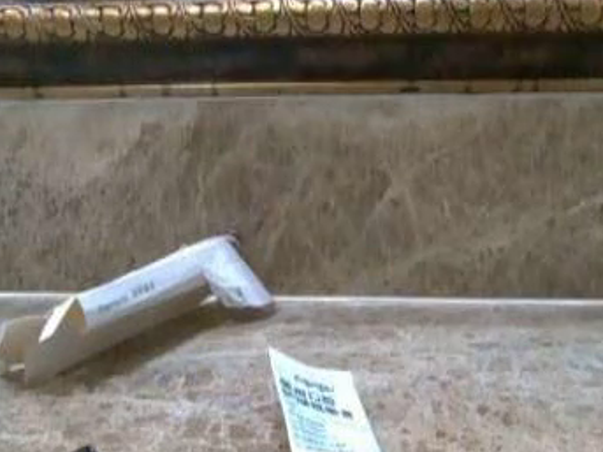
Which would the camera see as farther away: the surface at (269, 18) or the white carton at (134, 305)?

The surface at (269, 18).

farther from camera: the surface at (241, 25) than the surface at (74, 417)? Reply YES or NO.

YES.

Estimate the distance from the camera to the surface at (412, 48). Report lengths in mm.

430 mm.

Could you estimate how far the surface at (148, 109) is from the camera? Report lengths in mm.

469 mm.

The surface at (27, 262) is how far from the camera? Report lengths in mm.

499 mm.

Estimate, in the real 3D scene, the distance from the surface at (241, 25) to the white carton at (134, 305). Report lengths in mm.

177 mm.

